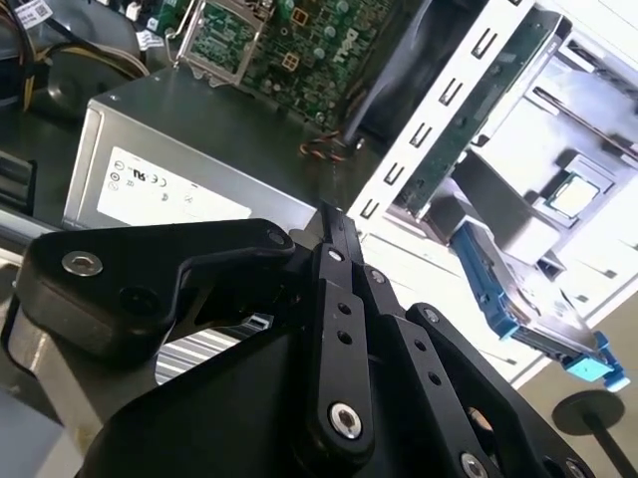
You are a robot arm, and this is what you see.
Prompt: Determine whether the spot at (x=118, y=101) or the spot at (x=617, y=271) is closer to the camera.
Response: The spot at (x=118, y=101).

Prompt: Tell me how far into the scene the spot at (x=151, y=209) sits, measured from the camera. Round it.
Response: Approximately 22 centimeters.

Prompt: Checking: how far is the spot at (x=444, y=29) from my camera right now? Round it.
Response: Approximately 18 centimeters.

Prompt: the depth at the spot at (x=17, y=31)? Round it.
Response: Approximately 27 centimeters.

